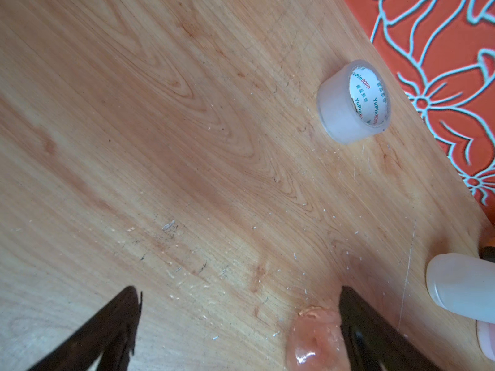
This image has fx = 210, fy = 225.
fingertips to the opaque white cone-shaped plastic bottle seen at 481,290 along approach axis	5 inches
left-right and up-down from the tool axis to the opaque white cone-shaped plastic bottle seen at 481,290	right 13 inches / down 7 inches
